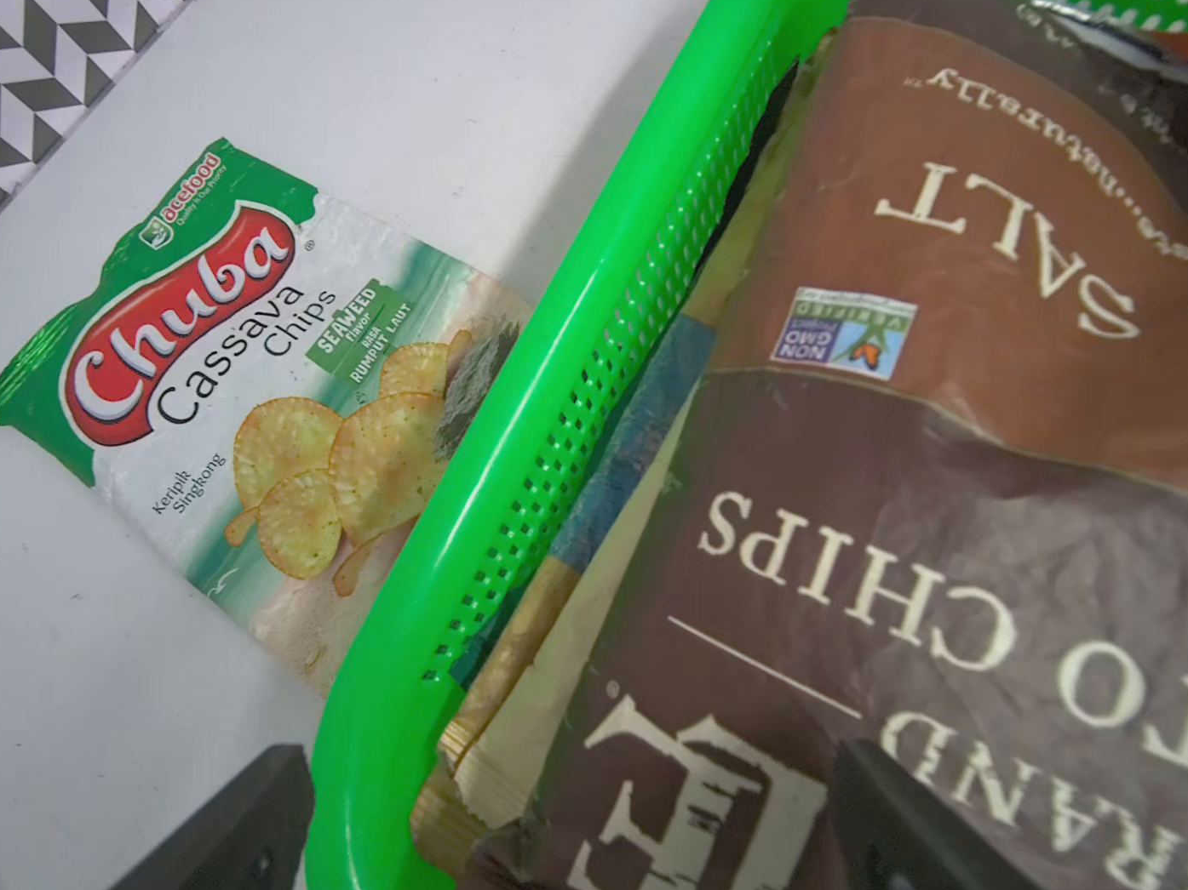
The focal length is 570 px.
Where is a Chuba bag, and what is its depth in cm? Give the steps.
Position in the image: (241, 380)
Edge pixels: (154, 544), (403, 234)
Size in pixels = sqrt((403 - 154)**2 + (544 - 234)**2) = 398 px
True size ~ 19.0 cm
Distance = focal length * true size / size in pixels = 570 * 19.0 / 398 = 27.2 cm
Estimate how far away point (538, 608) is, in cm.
16.8
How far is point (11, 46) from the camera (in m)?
0.347
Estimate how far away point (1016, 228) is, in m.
0.138
